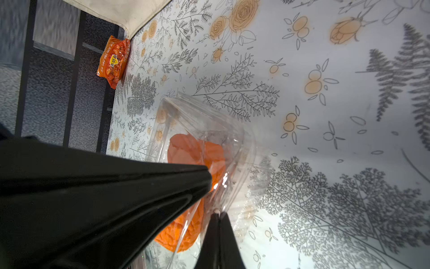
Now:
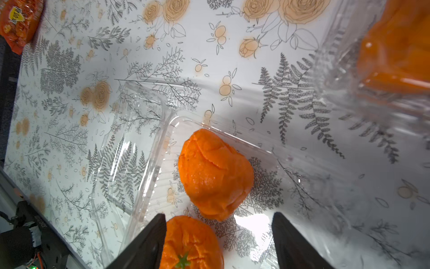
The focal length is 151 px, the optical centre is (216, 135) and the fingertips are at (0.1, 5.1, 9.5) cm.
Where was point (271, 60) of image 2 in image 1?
[386, 38]
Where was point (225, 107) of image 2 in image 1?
[316, 106]
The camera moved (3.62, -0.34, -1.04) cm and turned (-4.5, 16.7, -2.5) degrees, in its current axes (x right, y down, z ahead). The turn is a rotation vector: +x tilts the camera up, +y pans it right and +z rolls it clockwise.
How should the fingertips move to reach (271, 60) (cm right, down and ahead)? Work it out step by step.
In image 1: (386, 38)
Lens distortion: small
With the camera's turn undone = (386, 38) rotated by (4.5, -16.7, 2.5) degrees = (317, 51)
Parallax in x = 317 − 271 = 46 px
Pixels from centre = 317 − 216 = 101 px
Depth = (focal length × move right − pixels from centre × move ahead) / parallax = (151 × 3.62 − 101 × (-1.04)) / 46 = (546.62 − (-105.04)) / 46 = 651.66 / 46 = 14.2 cm
Right of the camera ≈ 5.2 cm
Down from the camera ≈ -6.6 cm
Offset = (right, down, depth) − fingertips = (5.2, -6.6, 14.2) − (0.1, 5.1, 9.5) = (5.1, -11.7, 4.7) cm
Between the fingers? no
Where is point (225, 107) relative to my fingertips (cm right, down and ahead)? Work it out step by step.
In image 1: (316, 106)
Lens distortion: small
With the camera's turn undone = (316, 106) rotated by (4.5, -16.7, 2.5) degrees = (264, 101)
Parallax in x = 264 − 225 = 39 px
Pixels from centre = 264 − 216 = 48 px
Depth = (focal length × move right − pixels from centre × move ahead) / parallax = (151 × 3.62 − 48 × (-1.04)) / 39 = (546.62 − (-49.92)) / 39 = 596.54 / 39 = 15.3 cm
Right of the camera = (x − centre x) × depth / focal length = (225 − 216) × 15.3 / 151 = 0.9 cm
Down from the camera = (y − centre y) × depth / focal length = (107 − 135) × 15.3 / 151 = -2.8 cm
Offset = (right, down, depth) − fingertips = (0.9, -2.8, 15.3) − (0.1, 5.1, 9.5) = (0.8, -7.9, 5.8) cm
Between the fingers? no
